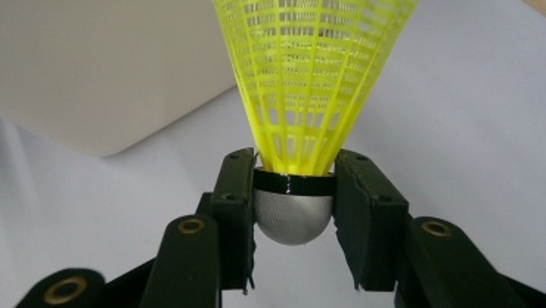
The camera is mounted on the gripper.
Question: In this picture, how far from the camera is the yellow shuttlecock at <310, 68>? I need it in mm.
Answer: approx. 81 mm

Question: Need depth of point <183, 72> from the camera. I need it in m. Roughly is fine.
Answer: approx. 0.19 m

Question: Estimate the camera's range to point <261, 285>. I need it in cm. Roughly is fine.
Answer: approx. 20 cm

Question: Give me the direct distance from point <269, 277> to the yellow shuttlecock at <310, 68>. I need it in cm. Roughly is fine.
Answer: approx. 15 cm

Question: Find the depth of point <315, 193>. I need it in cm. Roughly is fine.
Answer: approx. 9 cm

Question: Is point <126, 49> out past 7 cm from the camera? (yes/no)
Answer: yes

